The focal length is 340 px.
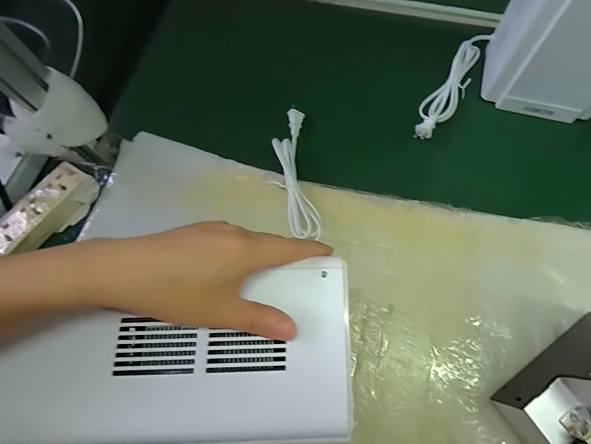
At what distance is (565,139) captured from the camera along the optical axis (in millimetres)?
653

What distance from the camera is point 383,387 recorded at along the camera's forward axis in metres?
0.41

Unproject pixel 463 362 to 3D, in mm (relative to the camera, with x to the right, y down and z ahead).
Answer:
(214, 178, 410)

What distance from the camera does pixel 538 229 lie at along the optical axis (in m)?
0.46

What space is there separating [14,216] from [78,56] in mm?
299

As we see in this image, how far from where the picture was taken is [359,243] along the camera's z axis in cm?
47.9

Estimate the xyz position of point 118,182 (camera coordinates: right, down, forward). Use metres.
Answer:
(-0.261, -0.059, 0.547)

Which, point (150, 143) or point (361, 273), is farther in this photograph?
point (150, 143)

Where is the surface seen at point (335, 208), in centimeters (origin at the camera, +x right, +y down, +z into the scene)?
(6.1, -1.9, 49.2)

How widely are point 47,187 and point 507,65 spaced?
2.360ft

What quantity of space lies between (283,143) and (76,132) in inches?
10.73

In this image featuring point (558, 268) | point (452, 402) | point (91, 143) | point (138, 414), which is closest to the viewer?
point (138, 414)

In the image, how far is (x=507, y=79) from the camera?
52.3 centimetres

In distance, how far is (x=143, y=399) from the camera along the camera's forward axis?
0.26 meters

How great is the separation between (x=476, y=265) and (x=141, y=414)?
16.41 inches

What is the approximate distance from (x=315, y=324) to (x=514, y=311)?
328 millimetres

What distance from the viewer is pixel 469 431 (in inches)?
15.14

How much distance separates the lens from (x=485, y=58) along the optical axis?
1.981 ft

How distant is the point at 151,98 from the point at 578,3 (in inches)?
25.97

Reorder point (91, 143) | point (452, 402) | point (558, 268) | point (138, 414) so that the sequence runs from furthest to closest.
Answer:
point (91, 143) > point (558, 268) > point (452, 402) > point (138, 414)

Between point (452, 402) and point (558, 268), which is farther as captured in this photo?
point (558, 268)

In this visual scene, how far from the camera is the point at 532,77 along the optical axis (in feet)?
1.64

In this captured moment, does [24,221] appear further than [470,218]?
Yes
